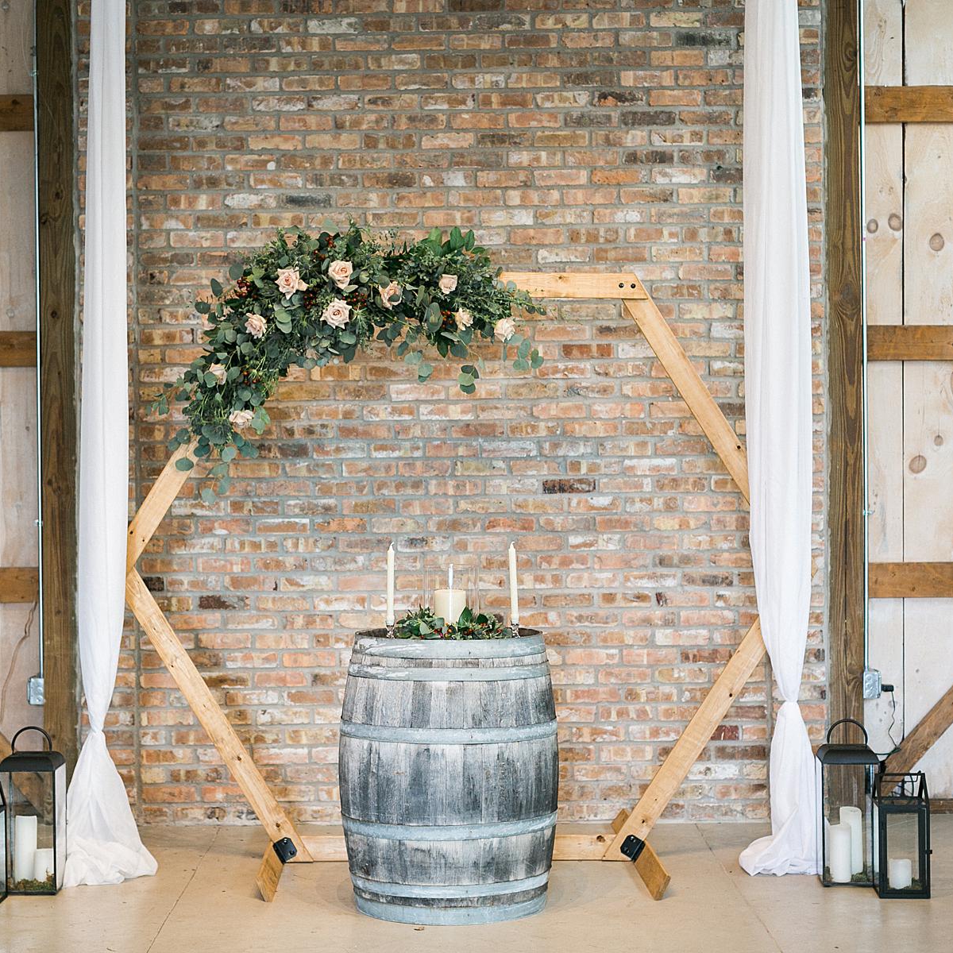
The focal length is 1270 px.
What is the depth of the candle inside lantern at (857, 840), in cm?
375.2
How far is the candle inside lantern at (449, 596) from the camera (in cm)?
361.1
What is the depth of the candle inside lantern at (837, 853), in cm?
373.8
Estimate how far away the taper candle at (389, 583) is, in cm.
363.5
